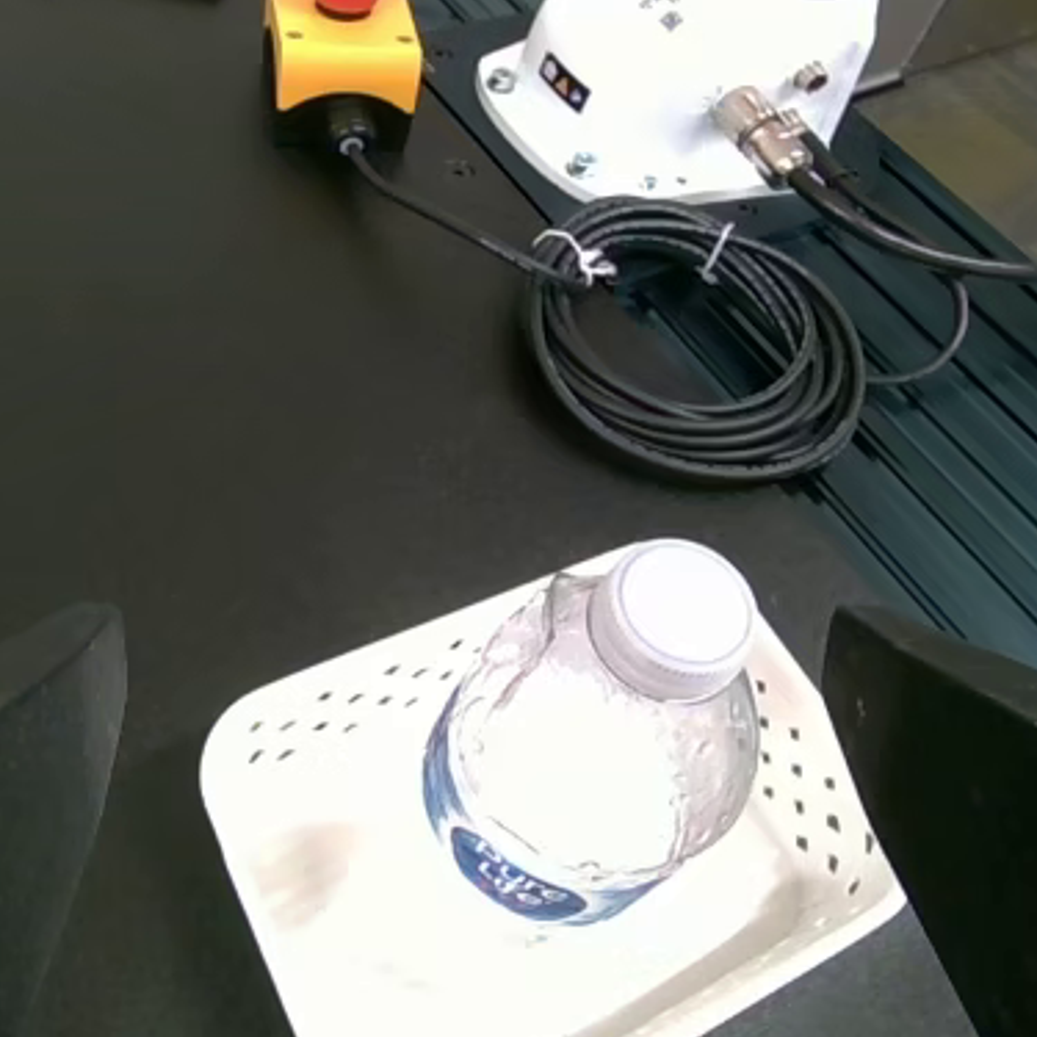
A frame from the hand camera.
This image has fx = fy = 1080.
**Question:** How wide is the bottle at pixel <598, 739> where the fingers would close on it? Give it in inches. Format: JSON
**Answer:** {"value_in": 2.4}

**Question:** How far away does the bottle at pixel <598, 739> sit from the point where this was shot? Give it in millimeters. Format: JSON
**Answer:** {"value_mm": 207}

